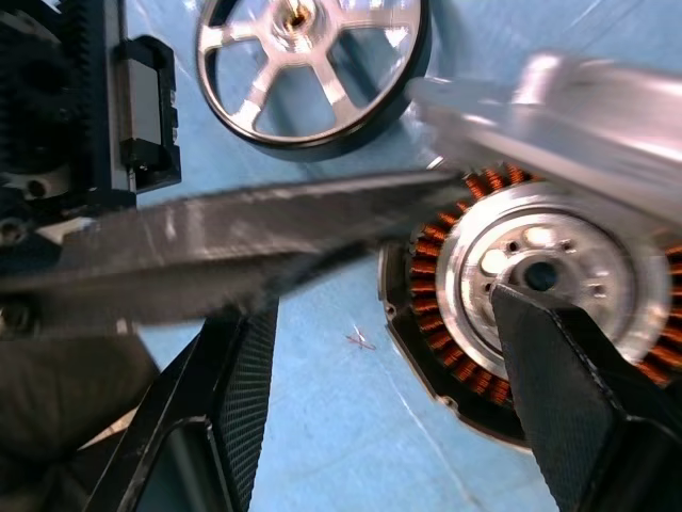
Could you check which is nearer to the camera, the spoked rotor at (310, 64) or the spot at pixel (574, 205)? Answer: the spot at pixel (574, 205)
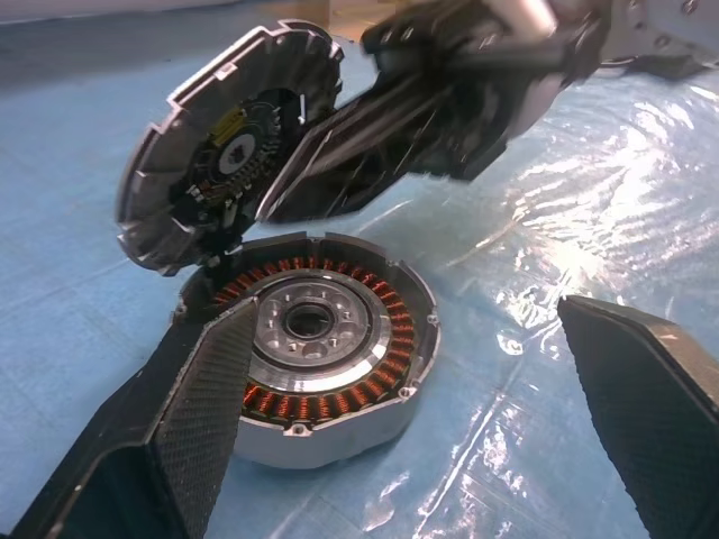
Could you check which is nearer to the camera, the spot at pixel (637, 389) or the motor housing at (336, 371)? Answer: the spot at pixel (637, 389)
